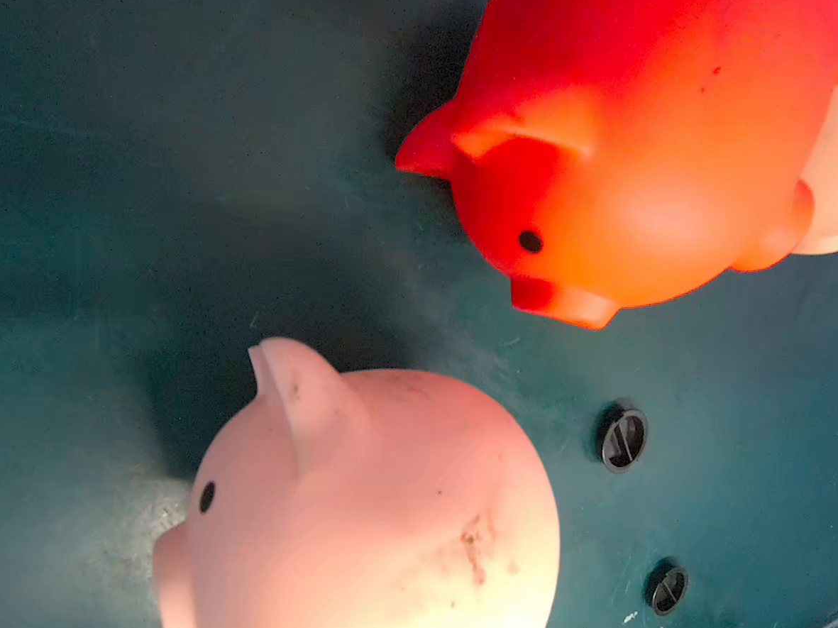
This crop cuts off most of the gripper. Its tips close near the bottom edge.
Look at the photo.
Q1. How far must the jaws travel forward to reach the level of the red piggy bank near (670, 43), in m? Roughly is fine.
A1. 0.06 metres.

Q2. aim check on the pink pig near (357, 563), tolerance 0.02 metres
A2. Yes.

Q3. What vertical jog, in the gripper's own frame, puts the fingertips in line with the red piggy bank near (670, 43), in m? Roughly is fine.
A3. 0.10 metres up.

